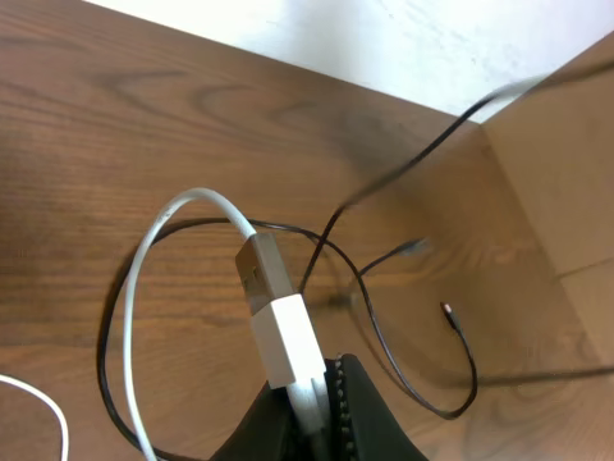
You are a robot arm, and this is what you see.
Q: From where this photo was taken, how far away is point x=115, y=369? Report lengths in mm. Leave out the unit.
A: 297
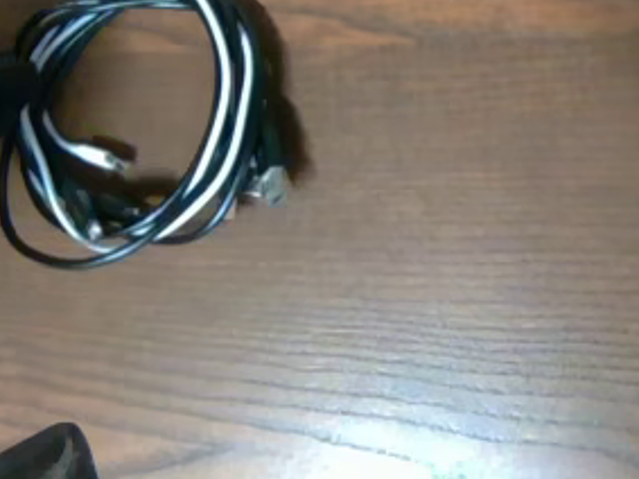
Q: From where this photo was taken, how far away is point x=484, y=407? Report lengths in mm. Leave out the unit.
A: 299
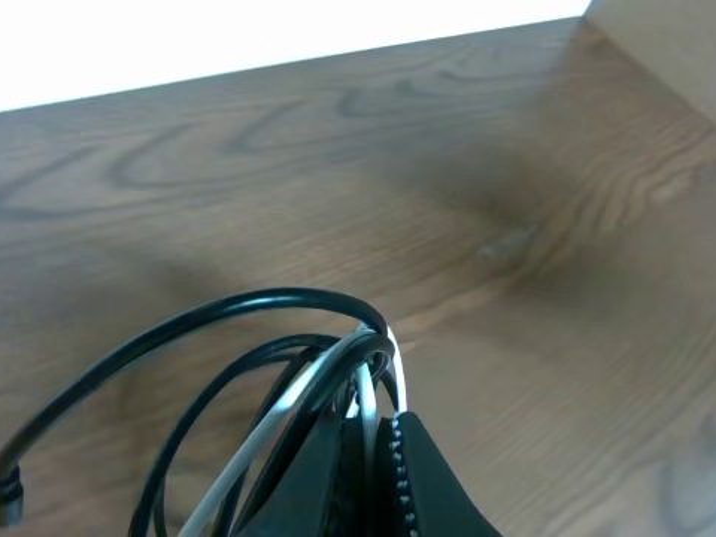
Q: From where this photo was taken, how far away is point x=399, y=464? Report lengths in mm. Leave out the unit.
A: 75
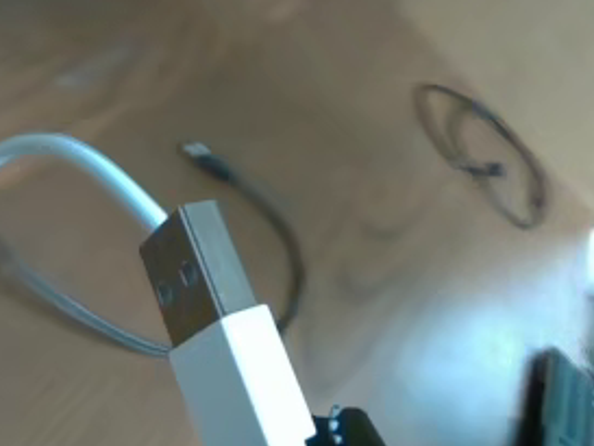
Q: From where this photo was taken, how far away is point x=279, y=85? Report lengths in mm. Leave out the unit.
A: 625
